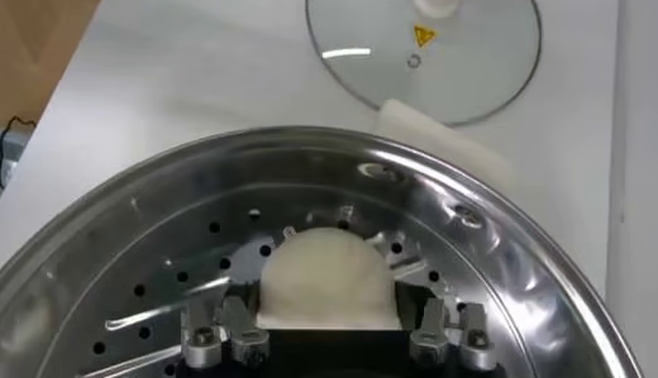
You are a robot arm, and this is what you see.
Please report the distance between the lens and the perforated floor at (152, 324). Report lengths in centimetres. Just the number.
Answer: 22.3
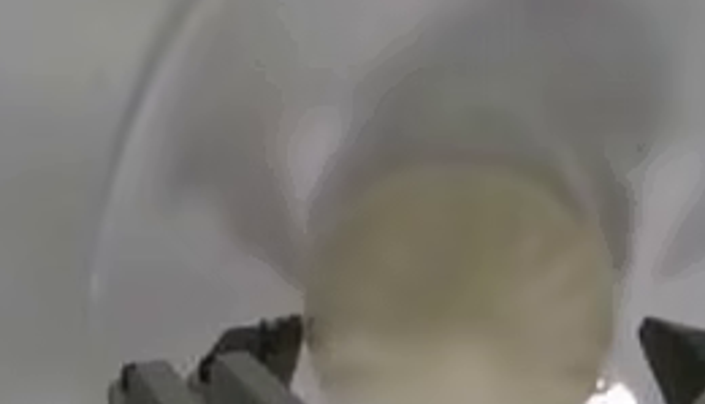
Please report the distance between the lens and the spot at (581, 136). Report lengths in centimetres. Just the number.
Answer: 24.6
